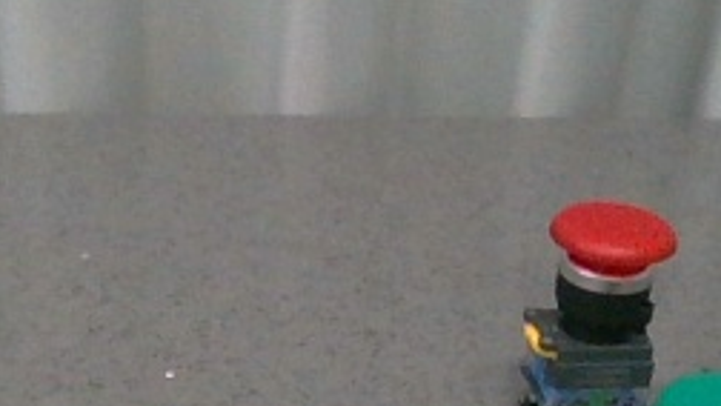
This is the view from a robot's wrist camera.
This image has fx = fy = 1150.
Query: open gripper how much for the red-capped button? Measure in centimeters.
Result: 3.7 cm.
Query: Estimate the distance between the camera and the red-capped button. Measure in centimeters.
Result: 34.4 cm.
